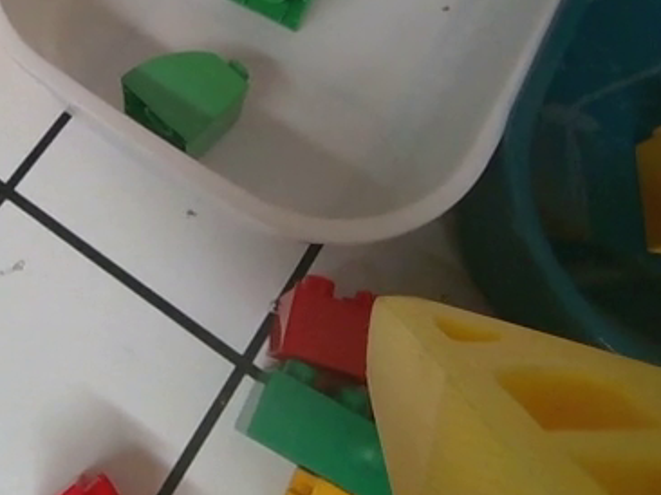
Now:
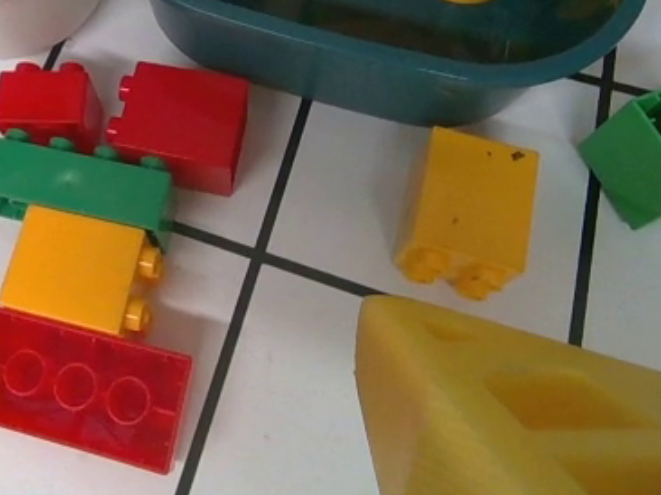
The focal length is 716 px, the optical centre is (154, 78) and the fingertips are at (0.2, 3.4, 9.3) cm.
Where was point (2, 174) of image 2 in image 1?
[289, 426]
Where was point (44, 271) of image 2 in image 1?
out of view
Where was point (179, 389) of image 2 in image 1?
out of view
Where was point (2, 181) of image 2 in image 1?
[289, 436]
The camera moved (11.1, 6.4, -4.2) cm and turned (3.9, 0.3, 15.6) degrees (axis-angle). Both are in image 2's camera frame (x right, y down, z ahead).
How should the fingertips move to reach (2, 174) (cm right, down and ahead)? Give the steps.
Same point in image 1: (289, 426)
Lens distortion: small
With the camera's turn undone = (289, 426) rotated by (-3.9, -0.3, -15.6) degrees = (388, 436)
Parallax in x = 388 - 2 = 386 px
Pixels from centre = 388 - 154 = 234 px
Depth = (focal length * move right - pixels from centre * move ahead) / parallax = (716 * 11.1 - 234 * (-4.2)) / 386 = (7947.6 - (-982.8)) / 386 = 8930.4 / 386 = 23.1 cm
Right of the camera = (x - centre x) * depth / focal length = (2 - 154) * 23.1 / 716 = -4.9 cm
Down from the camera = (y - centre y) * depth / focal length = (174 - 78) * 23.1 / 716 = 3.1 cm
From the fingertips = (right, down, depth) - fingertips = (-4.9, 3.1, 23.1) - (0.2, 3.4, 9.3) = (-5.1, -0.3, 13.8) cm
Would closing now pinch that exact spot? no
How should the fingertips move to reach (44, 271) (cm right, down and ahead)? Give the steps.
Same point in image 1: out of view, so can't triangulate
Depth by eye ~ 21.5 cm
Right of the camera = (x - centre x) * depth / focal length = (44 - 154) * 21.5 / 716 = -3.3 cm
Down from the camera = (y - centre y) * depth / focal length = (271 - 78) * 21.5 / 716 = 5.8 cm
From the fingertips = (right, down, depth) - fingertips = (-3.3, 5.8, 21.5) - (0.2, 3.4, 9.3) = (-3.5, 2.4, 12.2) cm
Would closing now pinch that exact spot? no
